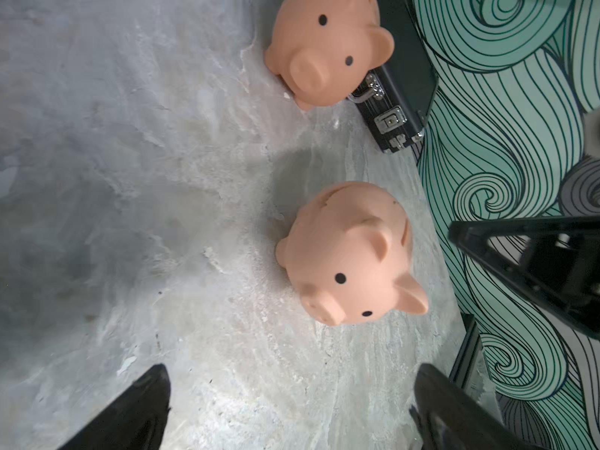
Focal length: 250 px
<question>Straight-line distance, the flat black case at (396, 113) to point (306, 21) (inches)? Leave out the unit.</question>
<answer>7.8</answer>
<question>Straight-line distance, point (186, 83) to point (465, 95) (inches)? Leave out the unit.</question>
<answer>20.5</answer>
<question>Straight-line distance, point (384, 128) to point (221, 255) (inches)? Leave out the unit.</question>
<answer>12.3</answer>
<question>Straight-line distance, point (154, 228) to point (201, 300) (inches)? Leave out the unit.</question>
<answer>2.3</answer>
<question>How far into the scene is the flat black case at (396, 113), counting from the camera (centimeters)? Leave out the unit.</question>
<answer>36.8</answer>
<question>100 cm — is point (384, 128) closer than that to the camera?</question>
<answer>Yes</answer>
